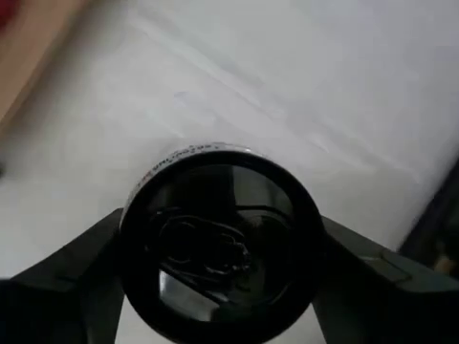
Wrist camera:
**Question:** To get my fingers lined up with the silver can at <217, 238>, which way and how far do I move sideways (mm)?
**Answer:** 3 millimetres to the left, approximately.

